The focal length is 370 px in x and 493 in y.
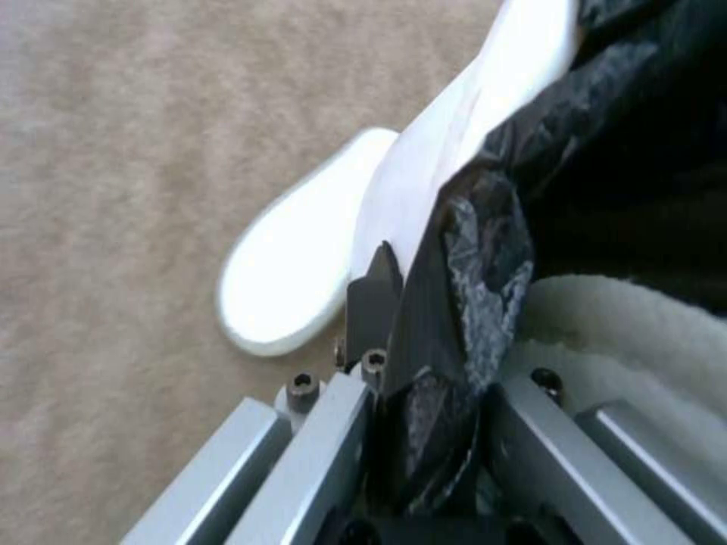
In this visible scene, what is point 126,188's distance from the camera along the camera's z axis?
1.126 ft

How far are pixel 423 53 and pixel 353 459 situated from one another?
503 mm

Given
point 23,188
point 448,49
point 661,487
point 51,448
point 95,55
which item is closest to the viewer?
point 661,487

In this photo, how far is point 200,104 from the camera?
399 millimetres

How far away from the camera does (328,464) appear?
0.097 metres

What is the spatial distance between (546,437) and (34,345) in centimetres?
35.0

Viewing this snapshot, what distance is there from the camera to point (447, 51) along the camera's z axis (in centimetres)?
54.0

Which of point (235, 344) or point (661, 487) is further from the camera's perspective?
point (235, 344)

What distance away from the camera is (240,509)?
0.097 m

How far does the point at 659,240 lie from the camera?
0.374 feet

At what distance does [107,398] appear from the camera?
0.911 ft

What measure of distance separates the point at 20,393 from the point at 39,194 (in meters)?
0.134

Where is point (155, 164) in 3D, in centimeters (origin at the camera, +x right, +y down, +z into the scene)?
(-20.2, -7.7, 35.9)

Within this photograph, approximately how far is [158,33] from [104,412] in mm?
322

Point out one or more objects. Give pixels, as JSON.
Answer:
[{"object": "black bag", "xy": [469, 250]}]

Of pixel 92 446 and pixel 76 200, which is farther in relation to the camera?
pixel 76 200

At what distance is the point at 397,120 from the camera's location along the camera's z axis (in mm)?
460

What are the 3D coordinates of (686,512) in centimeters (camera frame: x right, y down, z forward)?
(7.8, 4.4, 8.8)
